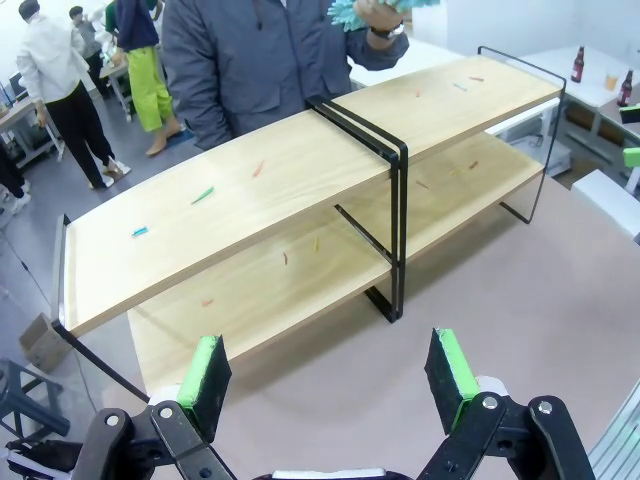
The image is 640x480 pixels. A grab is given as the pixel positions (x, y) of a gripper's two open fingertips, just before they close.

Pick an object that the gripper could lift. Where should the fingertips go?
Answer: [[332, 141], [377, 118]]

